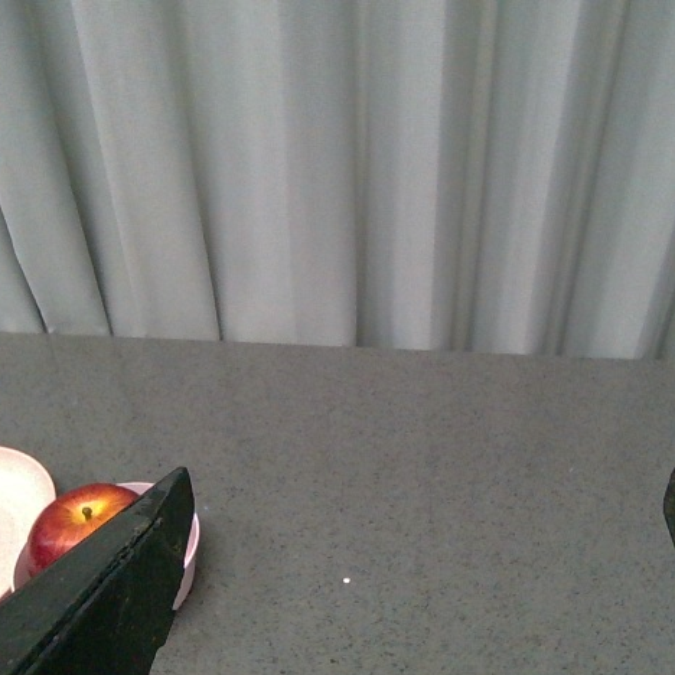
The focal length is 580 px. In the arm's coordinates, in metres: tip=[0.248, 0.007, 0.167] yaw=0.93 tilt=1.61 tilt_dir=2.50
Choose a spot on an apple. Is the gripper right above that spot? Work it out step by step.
Apple: at (80, 511)
Spot straight below the gripper: below the picture
Error right in the picture ≈ -0.193 m
Error up in the picture ≈ 0.189 m
Picture right, in the arm's axes = (cos(yaw), sin(yaw)) = (cos(0.93), sin(0.93)) = (0.598, 0.802)
Picture up, in the arm's axes = (-sin(yaw), cos(yaw)) = (-0.802, 0.598)
Move = error right × picture right + error up × picture up = -0.193 × (0.598, 0.802) + 0.189 × (-0.802, 0.598) = (-0.267, -0.042) m
Goal = tip + move = (0.248, 0.007) + (-0.267, -0.042) = (-0.019, -0.035) m
Distance to move = √((-0.267)² + (-0.042)²) = 0.270 m
Lined up (within 0.02 m)? 0.270 ≥ 0.02, so no
